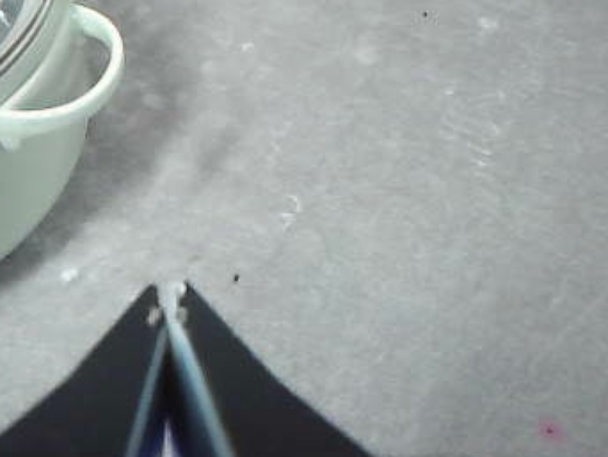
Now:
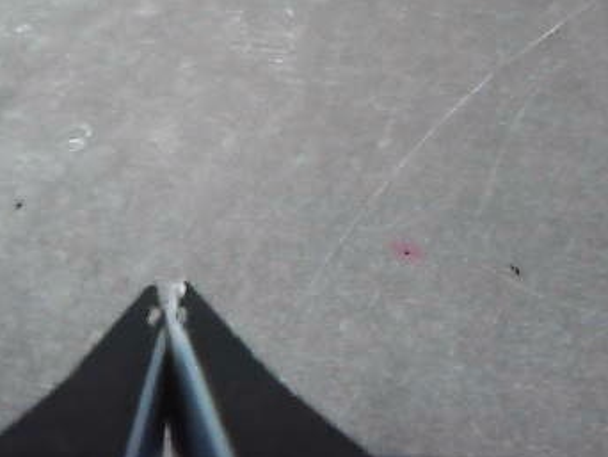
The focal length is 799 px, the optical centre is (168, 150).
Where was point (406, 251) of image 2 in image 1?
[549, 429]
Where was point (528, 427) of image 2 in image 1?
out of view
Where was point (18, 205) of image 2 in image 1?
[235, 278]
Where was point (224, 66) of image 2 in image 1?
[429, 156]
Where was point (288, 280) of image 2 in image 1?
[448, 429]
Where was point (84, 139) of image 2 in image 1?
[294, 215]
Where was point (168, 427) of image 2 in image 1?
on the gripper
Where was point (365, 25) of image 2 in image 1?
[570, 138]
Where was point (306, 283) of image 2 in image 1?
[462, 438]
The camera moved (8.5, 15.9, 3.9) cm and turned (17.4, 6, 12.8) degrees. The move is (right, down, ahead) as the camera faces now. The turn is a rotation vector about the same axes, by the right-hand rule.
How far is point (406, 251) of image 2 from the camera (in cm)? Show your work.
In image 1: (549, 429)
Lens distortion: small
With the camera's turn undone = (549, 429) rotated by (-17.4, -6, -12.8) degrees = (583, 618)
Shift in y = 618 - 251 = 367 px
Pixels from centre = 618 - 150 = 468 px
Depth = (focal length × move down - pixels from centre × move ahead) / shift = (799 × 15.9 - 468 × 3.9) / 367 = (12704.1 - 1825.2) / 367 = 10878.9 / 367 = 29.6 cm
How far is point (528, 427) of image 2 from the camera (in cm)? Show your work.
In image 1: out of view, so can't triangulate
Depth by eye ≈ 23.5 cm
